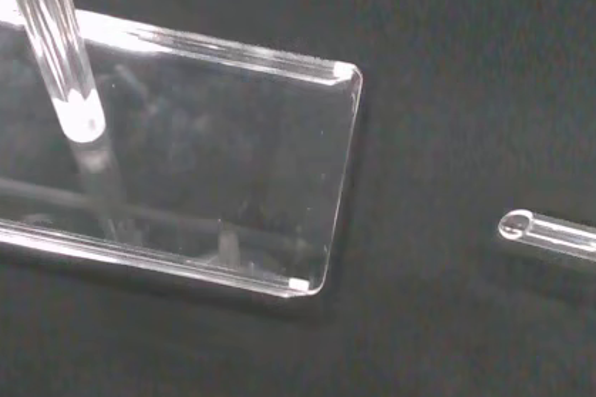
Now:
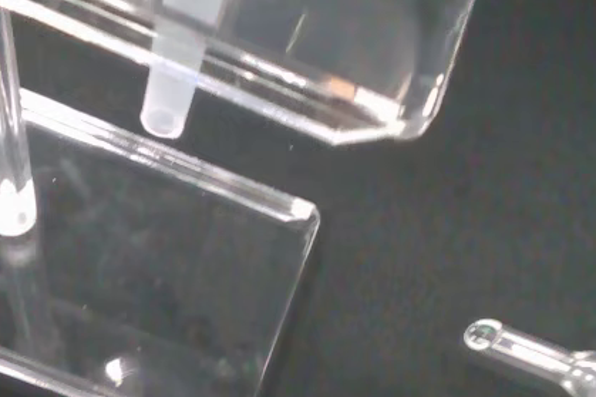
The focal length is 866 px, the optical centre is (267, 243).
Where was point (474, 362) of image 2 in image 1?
[511, 250]
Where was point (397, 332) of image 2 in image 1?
[432, 232]
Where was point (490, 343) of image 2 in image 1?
[523, 232]
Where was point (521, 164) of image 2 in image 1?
[546, 50]
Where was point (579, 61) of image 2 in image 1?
out of view
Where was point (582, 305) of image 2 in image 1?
out of view
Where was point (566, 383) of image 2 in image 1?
out of view
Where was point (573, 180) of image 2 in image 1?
out of view
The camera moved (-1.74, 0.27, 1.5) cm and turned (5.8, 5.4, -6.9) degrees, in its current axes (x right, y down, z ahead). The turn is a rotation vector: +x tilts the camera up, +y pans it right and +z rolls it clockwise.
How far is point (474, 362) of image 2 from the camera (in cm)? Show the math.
Match in image 1: (511, 250)
Lens distortion: small
With the camera's turn undone = (511, 250) rotated by (-5.8, -5.4, 6.9) degrees = (419, 361)
Shift in x = 419 - 474 = -55 px
Pixels from centre = 419 - 267 = 152 px
Depth = (focal length * move right - pixels from centre * move ahead) / shift = (866 * (-1.74) - 152 * 1.5) / (-55) = (-1506.84 - 228) / (-55) = -1734.84 / (-55) = 31.5 cm
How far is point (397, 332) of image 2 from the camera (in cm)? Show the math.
Match in image 1: (432, 232)
Lens distortion: small
With the camera's turn undone = (432, 232) rotated by (-5.8, -5.4, 6.9) degrees = (344, 334)
Shift in x = 344 - 397 = -53 px
Pixels from centre = 344 - 267 = 77 px
Depth = (focal length * move right - pixels from centre * move ahead) / shift = (866 * (-1.74) - 77 * 1.5) / (-53) = (-1506.84 - 115.5) / (-53) = -1622.34 / (-53) = 30.6 cm
